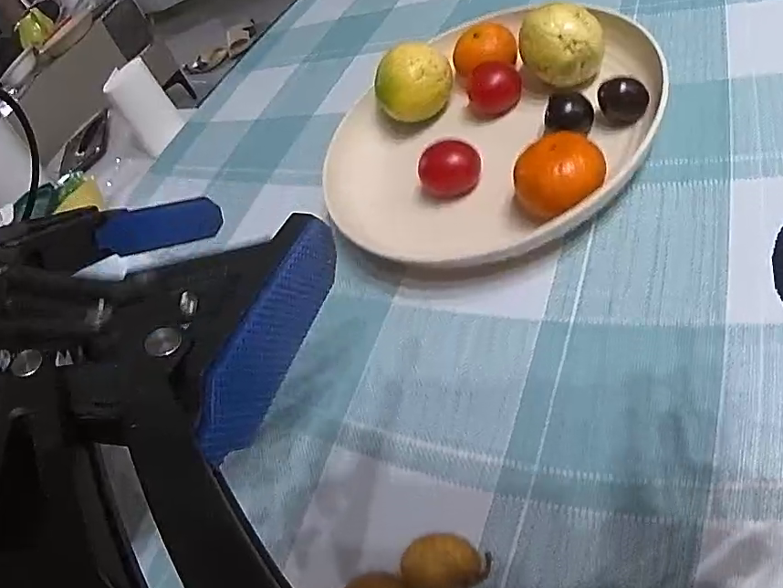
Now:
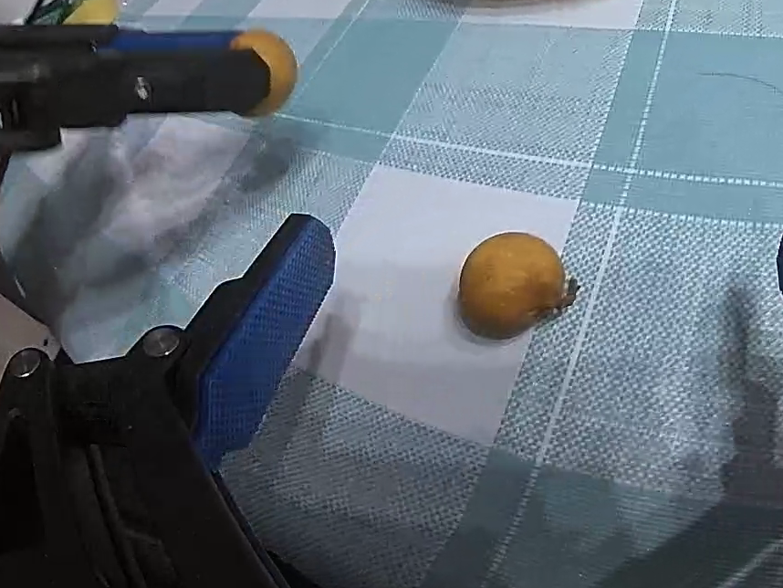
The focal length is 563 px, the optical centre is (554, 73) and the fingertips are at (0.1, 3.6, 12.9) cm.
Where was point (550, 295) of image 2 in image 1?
[468, 577]
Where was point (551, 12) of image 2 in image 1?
[472, 293]
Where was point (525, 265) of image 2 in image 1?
[445, 561]
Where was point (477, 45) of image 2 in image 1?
[410, 331]
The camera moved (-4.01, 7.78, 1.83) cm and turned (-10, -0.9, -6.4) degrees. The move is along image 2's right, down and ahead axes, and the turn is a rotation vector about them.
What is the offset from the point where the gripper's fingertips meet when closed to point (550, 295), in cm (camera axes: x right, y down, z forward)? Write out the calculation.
Match in image 1: (468, 577)
Lens distortion: too large to triangulate
Depth ≈ 12.8 cm
Right of the camera ≈ -0.1 cm
Down from the camera ≈ 5.3 cm
Offset = (right, down, depth) - fingertips = (-0.1, 5.3, 12.8) - (0.1, 3.6, 12.9) = (-0.2, 1.7, -0.1) cm
If I closed now, would that point be between the fingertips? maybe
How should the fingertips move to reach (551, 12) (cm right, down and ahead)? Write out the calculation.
Match in image 1: (472, 293)
Lens distortion: too large to triangulate
Depth ≈ 22.9 cm
Right of the camera = (x - centre x) * depth / focal length = (551 - 554) * 22.9 / 563 = -0.1 cm
Down from the camera = (y - centre y) * depth / focal length = (12 - 73) * 22.9 / 563 = -2.5 cm
Offset = (right, down, depth) - fingertips = (-0.1, -2.5, 22.9) - (0.1, 3.6, 12.9) = (-0.2, -6.1, 10.0) cm
If I closed now, would that point be between the fingertips? no
